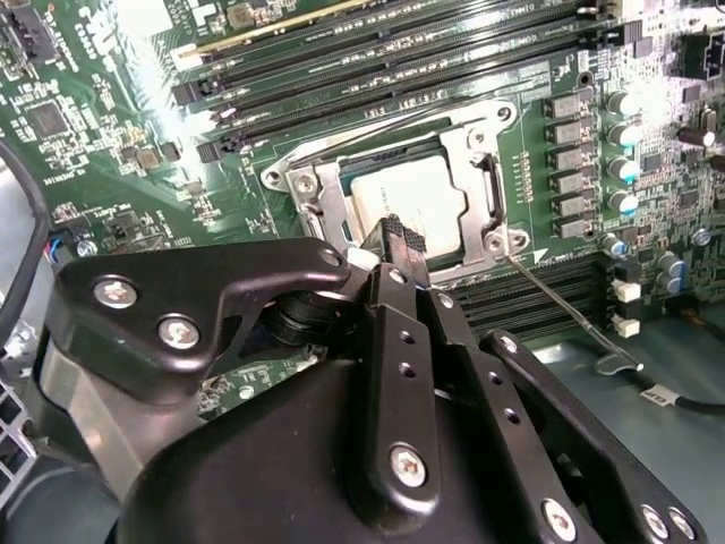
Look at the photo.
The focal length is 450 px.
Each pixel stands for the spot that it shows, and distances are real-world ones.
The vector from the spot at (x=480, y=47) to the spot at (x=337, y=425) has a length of 14.5 cm.
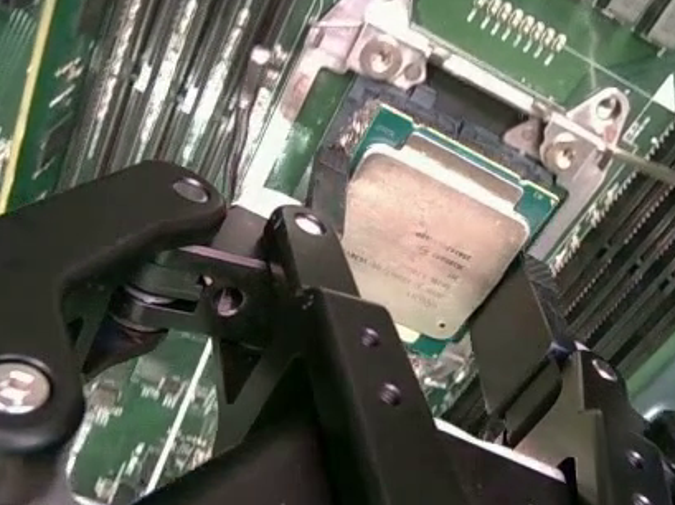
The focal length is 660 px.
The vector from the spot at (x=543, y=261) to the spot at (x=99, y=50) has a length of 11.4 cm.
